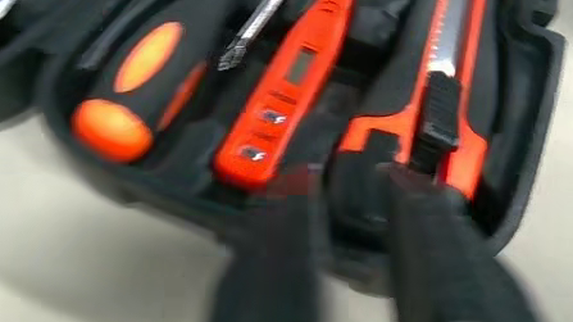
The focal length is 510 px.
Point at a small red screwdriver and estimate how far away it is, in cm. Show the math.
Location: (289, 77)
Edge pixels: (271, 60), (321, 89)
Span in the image = √((321 − 271)² + (89 − 60)²) = 58 px
Real span ≈ 1.8 cm
Depth = focal length × real span ÷ span in the image = 510 × 1.8 ÷ 58 = 15.8 cm
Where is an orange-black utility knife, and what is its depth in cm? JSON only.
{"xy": [449, 64], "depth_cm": 15.1}
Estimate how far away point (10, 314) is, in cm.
11.7
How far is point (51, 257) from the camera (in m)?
0.124
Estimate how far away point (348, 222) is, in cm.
11.0
